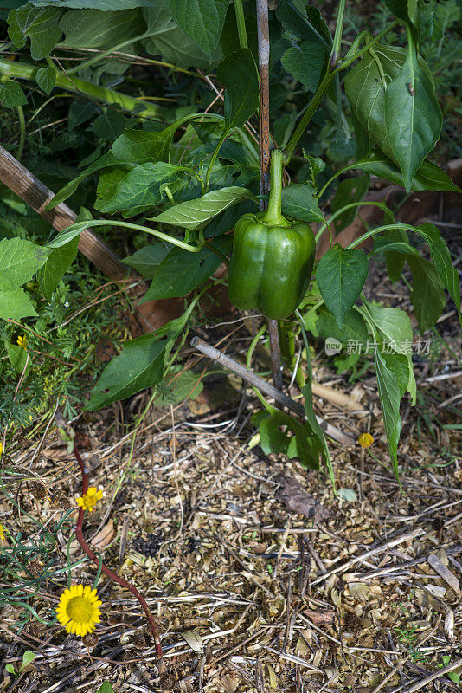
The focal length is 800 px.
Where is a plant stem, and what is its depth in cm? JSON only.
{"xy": [105, 567], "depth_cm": 74.6}
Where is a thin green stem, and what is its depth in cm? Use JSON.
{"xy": [136, 228], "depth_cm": 75.1}
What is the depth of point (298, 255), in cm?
72.2
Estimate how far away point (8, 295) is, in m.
0.779
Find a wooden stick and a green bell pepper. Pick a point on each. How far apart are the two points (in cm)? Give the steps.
Wooden stick: at (267, 389), depth ≈ 89.9 cm
Green bell pepper: at (271, 255), depth ≈ 71.6 cm
Difference across the image ≈ 13.0 cm
Depth difference = 89.9 - 71.6 = 18.3 cm
Straight-line distance = √(difference across the image² + depth difference²) = √(13.0² + 18.3²) = 22.4 cm
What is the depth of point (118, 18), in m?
0.896
